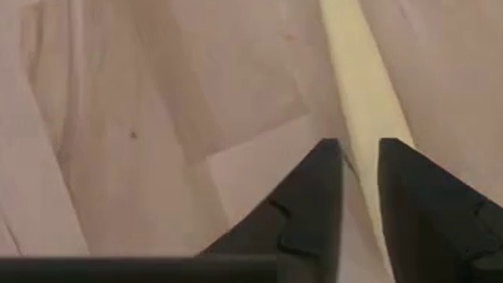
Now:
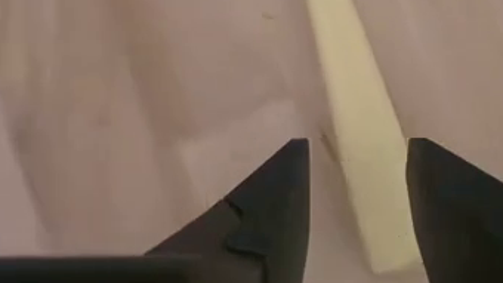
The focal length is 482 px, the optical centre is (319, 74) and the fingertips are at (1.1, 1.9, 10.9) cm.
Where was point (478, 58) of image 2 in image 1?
[487, 71]
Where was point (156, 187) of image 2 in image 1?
[187, 199]
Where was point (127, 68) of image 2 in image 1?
[157, 85]
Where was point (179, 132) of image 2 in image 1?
[207, 146]
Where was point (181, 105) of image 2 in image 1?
[207, 121]
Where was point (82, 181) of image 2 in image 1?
[119, 195]
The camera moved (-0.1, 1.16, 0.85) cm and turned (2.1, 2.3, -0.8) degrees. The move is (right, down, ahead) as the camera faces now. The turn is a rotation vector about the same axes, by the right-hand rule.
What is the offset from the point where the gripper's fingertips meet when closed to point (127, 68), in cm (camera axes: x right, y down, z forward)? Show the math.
Same point in image 1: (157, 85)
Lens distortion: small
Without the rotation = (157, 85) rotated by (-2.1, -2.3, 0.8) degrees = (135, 101)
Shift in y = 101 − 68 = 33 px
Pixels from centre = 101 − 74 = 27 px
Depth = (focal length × move down − pixels from centre × move ahead) / shift = (482 × 1.16 − 27 × 0.85) / 33 = (559.12 − 22.95) / 33 = 536.17 / 33 = 16.2 cm
Right of the camera = (x − centre x) × depth / focal length = (127 − 319) × 16.2 / 482 = -6.5 cm
Down from the camera = (y − centre y) × depth / focal length = (68 − 74) × 16.2 / 482 = -0.2 cm
From the fingertips = (right, down, depth) − fingertips = (-6.5, -0.2, 16.2) − (1.1, 1.9, 10.9) = (-7.6, -2.1, 5.3) cm
Between the fingers? no
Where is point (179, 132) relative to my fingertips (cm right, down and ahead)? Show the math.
Same point in image 1: (207, 146)
Lens distortion: small
Without the rotation = (207, 146) rotated by (-2.1, -2.3, 0.8) degrees = (185, 163)
Shift in y = 163 − 132 = 31 px
Pixels from centre = 163 − 74 = 89 px
Depth = (focal length × move down − pixels from centre × move ahead) / shift = (482 × 1.16 − 89 × 0.85) / 31 = (559.12 − 75.65) / 31 = 483.47 / 31 = 15.6 cm
Right of the camera = (x − centre x) × depth / focal length = (179 − 319) × 15.6 / 482 = -4.5 cm
Down from the camera = (y − centre y) × depth / focal length = (132 − 74) × 15.6 / 482 = 1.9 cm
From the fingertips = (right, down, depth) − fingertips = (-4.5, 1.9, 15.6) − (1.1, 1.9, 10.9) = (-5.6, 0.0, 4.7) cm
Between the fingers? no
